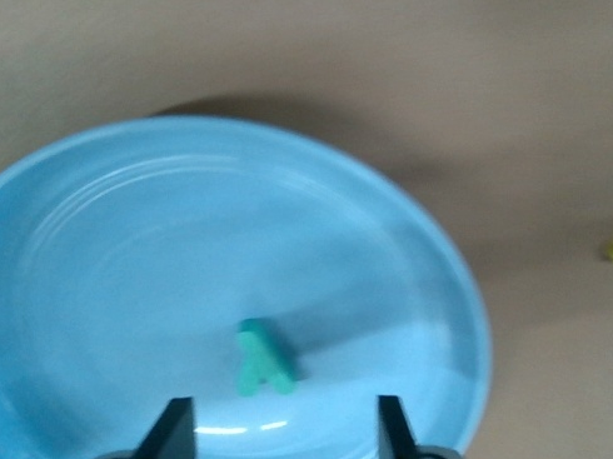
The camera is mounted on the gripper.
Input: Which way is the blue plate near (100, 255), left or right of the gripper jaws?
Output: left
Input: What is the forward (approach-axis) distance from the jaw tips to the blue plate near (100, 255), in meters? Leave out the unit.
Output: 0.011
